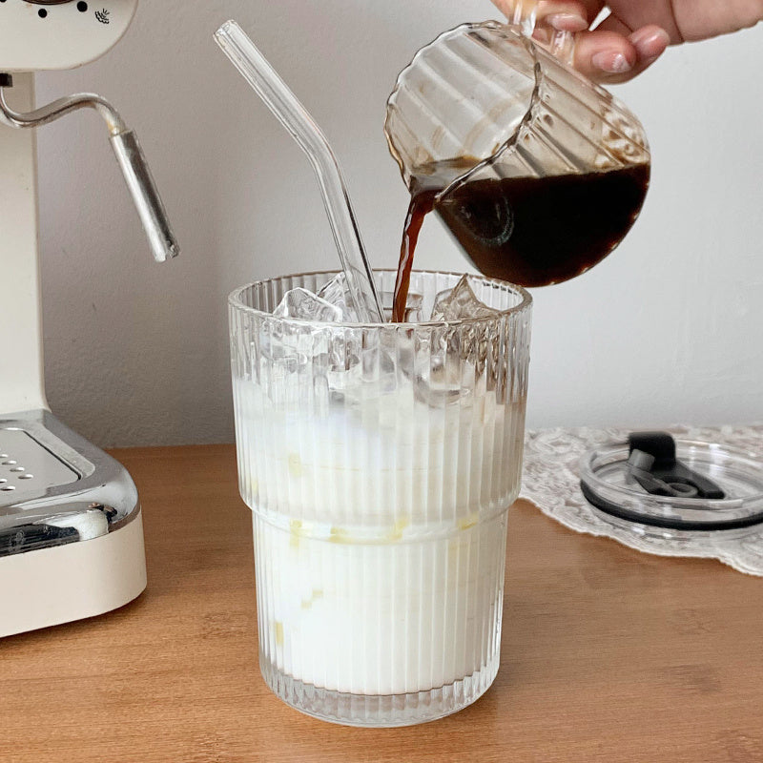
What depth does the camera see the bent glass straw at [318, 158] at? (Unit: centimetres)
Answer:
42.8 centimetres
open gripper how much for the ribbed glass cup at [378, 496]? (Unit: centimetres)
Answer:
7.4 centimetres
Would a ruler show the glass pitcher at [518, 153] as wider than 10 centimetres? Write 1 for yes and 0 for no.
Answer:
0
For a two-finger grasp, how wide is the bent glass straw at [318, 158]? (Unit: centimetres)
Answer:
0.6 centimetres
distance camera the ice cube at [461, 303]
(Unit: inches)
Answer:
17.2 inches
